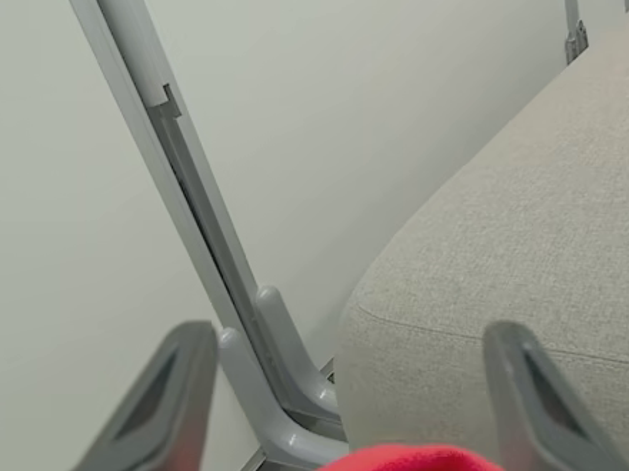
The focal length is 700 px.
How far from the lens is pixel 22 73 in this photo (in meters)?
0.615

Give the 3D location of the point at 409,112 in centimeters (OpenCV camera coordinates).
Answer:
(14.4, -18.7, 107.5)

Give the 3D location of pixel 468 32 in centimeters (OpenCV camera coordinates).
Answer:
(26.0, -34.5, 120.6)

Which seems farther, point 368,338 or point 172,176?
point 172,176

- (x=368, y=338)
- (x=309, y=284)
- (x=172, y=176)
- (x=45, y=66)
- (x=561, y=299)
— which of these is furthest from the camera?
(x=309, y=284)

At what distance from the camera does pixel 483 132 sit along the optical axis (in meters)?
1.267

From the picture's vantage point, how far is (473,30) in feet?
3.978

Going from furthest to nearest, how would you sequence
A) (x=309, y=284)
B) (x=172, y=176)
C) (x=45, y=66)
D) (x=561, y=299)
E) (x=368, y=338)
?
1. (x=309, y=284)
2. (x=172, y=176)
3. (x=45, y=66)
4. (x=368, y=338)
5. (x=561, y=299)

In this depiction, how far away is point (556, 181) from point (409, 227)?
0.142m

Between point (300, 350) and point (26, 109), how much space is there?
1.435 ft

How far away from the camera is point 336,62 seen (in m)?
0.938

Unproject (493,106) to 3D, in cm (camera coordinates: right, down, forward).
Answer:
(32.8, -23.7, 128.9)

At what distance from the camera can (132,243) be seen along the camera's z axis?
2.293 ft

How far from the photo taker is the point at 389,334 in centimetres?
54.1

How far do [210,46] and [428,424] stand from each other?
0.468 metres

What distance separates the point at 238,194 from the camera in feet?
2.669

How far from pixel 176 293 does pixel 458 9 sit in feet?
2.350

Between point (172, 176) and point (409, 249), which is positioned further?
point (172, 176)

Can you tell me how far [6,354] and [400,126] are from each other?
0.653 metres

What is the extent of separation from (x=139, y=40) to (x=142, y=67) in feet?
0.082

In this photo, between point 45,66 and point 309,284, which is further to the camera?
point 309,284

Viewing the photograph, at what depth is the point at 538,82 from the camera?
1.438 meters

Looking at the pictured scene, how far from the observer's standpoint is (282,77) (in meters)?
0.857
